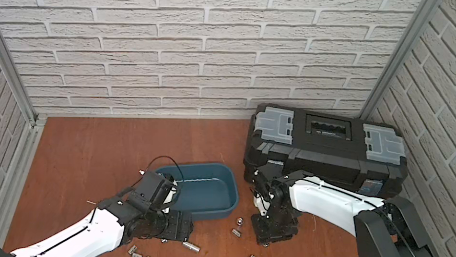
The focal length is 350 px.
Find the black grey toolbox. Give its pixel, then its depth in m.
(357, 151), 0.912 m
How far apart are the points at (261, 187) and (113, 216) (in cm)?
37.4
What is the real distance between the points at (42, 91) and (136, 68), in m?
0.341
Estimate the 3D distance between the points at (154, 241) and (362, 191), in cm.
57.0
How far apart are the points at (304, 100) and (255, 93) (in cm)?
17.6
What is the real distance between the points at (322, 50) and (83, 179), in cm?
83.2
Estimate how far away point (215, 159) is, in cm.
111.9
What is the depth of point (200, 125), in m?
1.221
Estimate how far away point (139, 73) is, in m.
1.127
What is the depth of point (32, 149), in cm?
116.4
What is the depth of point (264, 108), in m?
1.015
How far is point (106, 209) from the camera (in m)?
0.606
